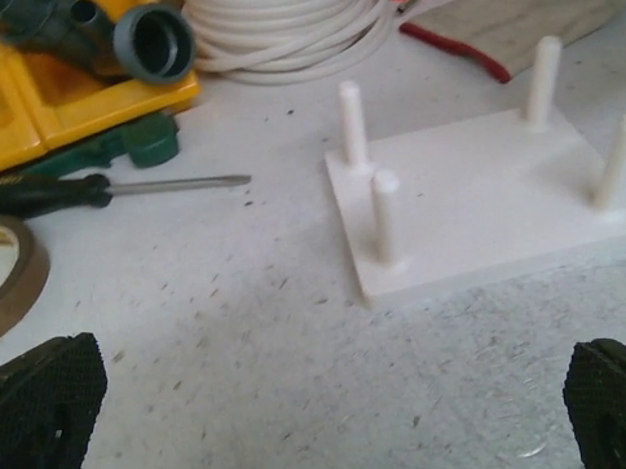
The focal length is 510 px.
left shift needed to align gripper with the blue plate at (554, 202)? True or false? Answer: Blue plate not visible
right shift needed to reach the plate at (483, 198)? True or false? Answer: True
